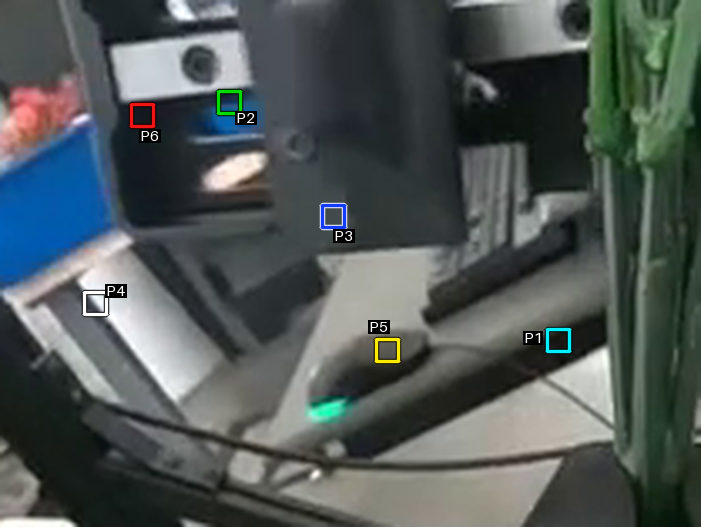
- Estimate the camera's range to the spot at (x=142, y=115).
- 18.5 cm.
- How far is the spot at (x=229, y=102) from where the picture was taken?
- 18.2 cm.
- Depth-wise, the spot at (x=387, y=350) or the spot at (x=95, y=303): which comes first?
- The spot at (x=387, y=350).
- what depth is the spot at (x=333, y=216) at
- 14.4 cm.
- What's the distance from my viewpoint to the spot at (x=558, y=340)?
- 87.1 cm.
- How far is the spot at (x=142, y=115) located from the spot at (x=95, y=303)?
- 242.3 cm.
